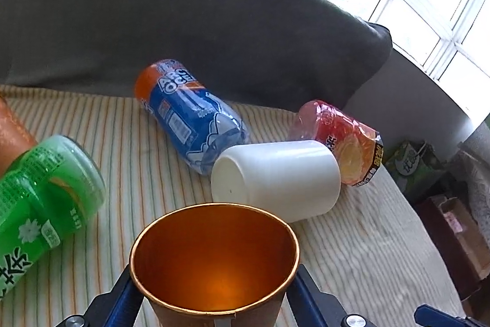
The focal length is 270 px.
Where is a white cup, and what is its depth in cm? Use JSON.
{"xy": [292, 181], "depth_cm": 19.9}
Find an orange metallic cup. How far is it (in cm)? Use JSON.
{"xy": [214, 270], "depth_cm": 14.5}
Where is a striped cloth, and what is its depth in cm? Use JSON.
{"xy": [368, 252], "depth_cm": 26.6}
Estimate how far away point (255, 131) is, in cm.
34.1
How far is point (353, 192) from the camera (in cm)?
32.7
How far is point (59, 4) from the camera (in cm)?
22.5
